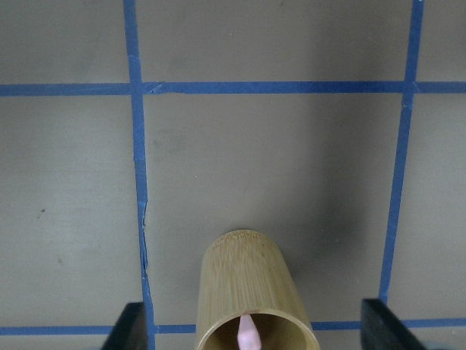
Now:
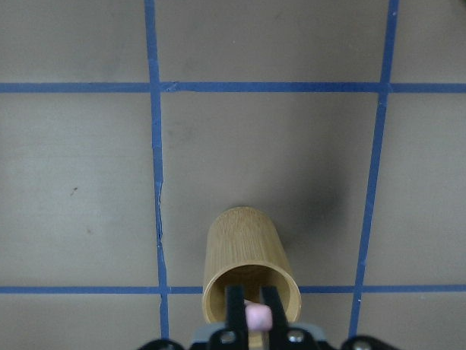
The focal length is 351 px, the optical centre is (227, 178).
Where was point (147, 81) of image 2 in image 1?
[127, 81]
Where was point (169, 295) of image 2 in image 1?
[156, 335]
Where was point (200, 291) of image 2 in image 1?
[193, 332]
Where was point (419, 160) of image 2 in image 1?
[450, 173]
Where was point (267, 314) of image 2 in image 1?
on the gripper
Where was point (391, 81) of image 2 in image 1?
[417, 80]
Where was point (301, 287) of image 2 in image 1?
[314, 325]
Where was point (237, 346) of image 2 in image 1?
on the gripper
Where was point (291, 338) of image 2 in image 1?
on the gripper
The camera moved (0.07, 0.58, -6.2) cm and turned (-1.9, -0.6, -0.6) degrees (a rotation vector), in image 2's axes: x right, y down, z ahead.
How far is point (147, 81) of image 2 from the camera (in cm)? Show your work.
In image 1: (127, 81)
Lens distortion: small
Corrected for the turn = (127, 81) rotated by (1.9, 0.6, 0.6) degrees = (131, 68)
Parallax in x = 131 - 147 = -16 px
Pixels from centre = 131 - 227 = -96 px
Depth = (focal length · move right - pixels from centre · move ahead) / parallax = (351 · 0.07 - (-96) · (-6.2)) / (-16) = (24.57 - 595.2) / (-16) = -570.63 / (-16) = 35.7 cm
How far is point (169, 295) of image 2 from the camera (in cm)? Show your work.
In image 1: (156, 335)
Lens distortion: small
Corrected for the turn = (156, 335) rotated by (1.9, 0.6, 0.6) degrees = (159, 320)
Parallax in y = 320 - 295 = 25 px
Pixels from centre = 320 - 178 = 142 px
Depth = (focal length · move down - pixels from centre · move ahead) / parallax = (351 · 0.58 - 142 · (-6.2)) / 25 = (203.58 - (-880.4)) / 25 = 1083.98 / 25 = 43.4 cm
